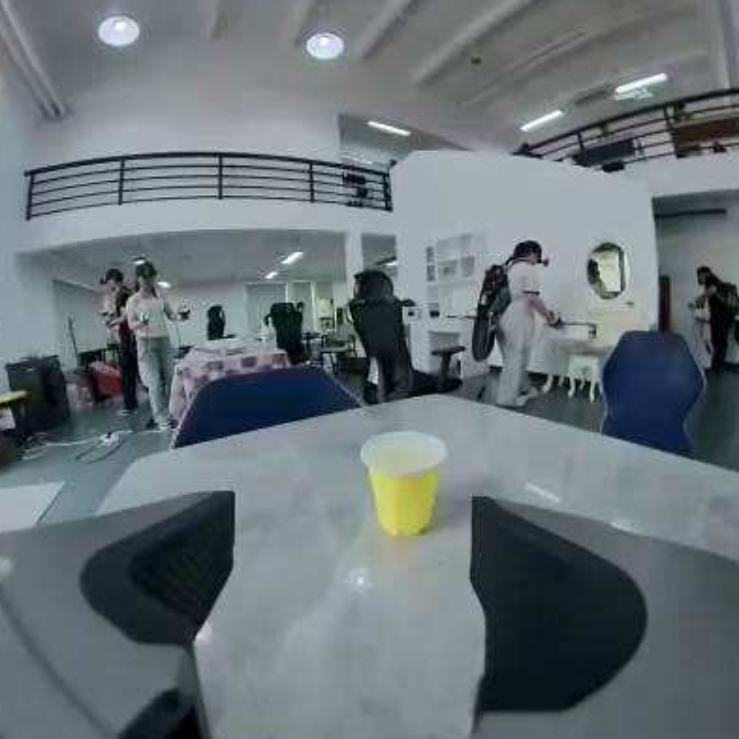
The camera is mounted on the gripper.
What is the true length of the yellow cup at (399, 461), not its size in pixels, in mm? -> I'd put the yellow cup at (399, 461) at 96 millimeters.
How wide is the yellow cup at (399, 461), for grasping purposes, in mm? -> Close to 54 millimeters.
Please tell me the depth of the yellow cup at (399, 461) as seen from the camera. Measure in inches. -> It's roughly 9.5 inches from the lens.
